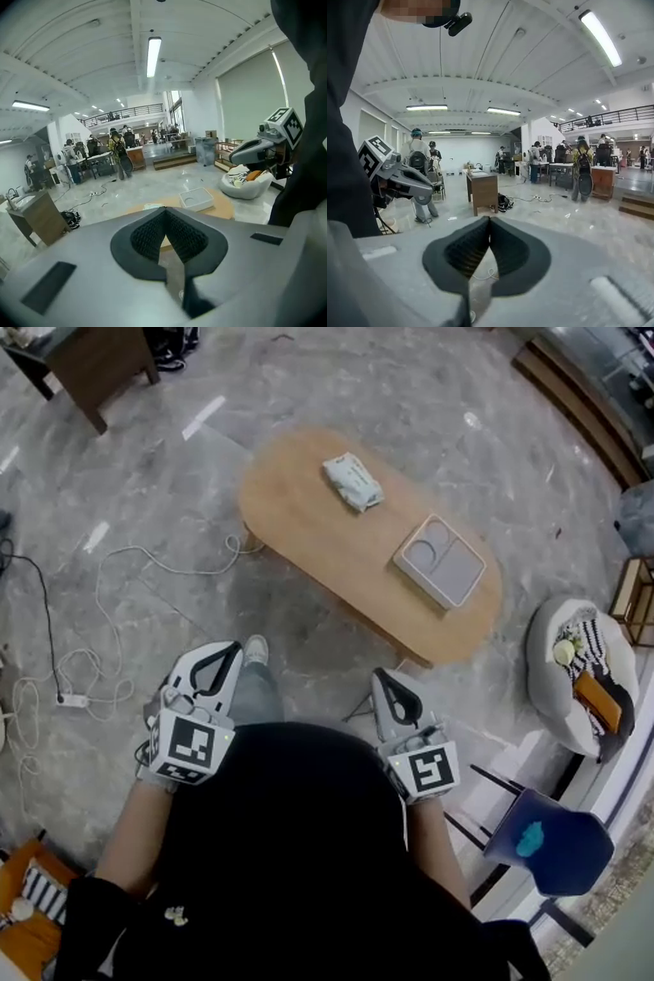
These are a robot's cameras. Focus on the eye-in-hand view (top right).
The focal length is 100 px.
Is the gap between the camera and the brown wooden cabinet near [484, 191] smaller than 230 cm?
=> yes
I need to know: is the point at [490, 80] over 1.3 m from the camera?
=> yes
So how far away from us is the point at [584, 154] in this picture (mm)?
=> 1789 mm
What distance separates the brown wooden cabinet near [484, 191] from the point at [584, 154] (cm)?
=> 219.3 cm
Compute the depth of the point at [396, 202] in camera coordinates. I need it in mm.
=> 2078 mm
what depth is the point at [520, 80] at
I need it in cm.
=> 203.2 cm
